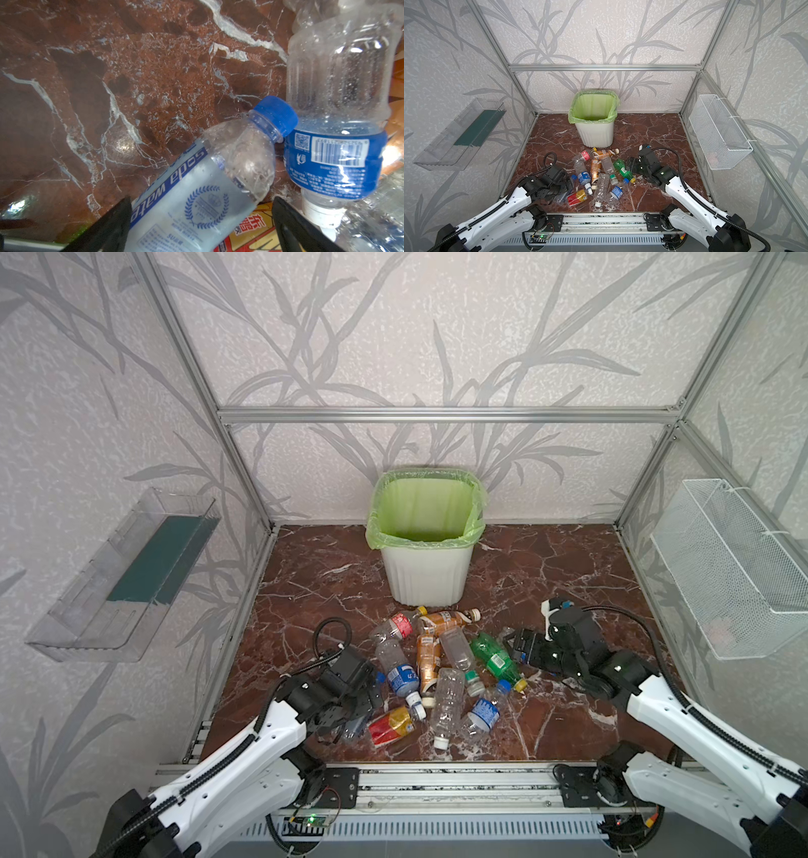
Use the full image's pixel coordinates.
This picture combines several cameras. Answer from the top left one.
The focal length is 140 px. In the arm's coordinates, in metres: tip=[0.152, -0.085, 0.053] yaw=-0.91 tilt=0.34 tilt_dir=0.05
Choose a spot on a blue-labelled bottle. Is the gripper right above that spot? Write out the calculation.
Blue-labelled bottle: pixel (334, 161)
Spot straight below the gripper: (199, 207)
Offset right in the picture ~ 0.097 m
Offset up in the picture ~ 0.024 m
Picture right, in the arm's axes = (cos(yaw), sin(yaw)) = (cos(-0.91), sin(-0.91)) = (0.614, -0.790)
Picture up, in the arm's axes = (-sin(yaw), cos(yaw)) = (0.790, 0.614)
Move = offset right * picture right + offset up * picture up = 0.097 * (0.614, -0.790) + 0.024 * (0.790, 0.614) = (0.079, -0.062) m
New position = tip + move = (0.152, -0.085) + (0.079, -0.062) = (0.231, -0.147) m
Length of the move = sqrt(0.079**2 + (-0.062)**2) = 0.100 m
Lined up (within 0.02 m)? 0.100 >= 0.02, so no
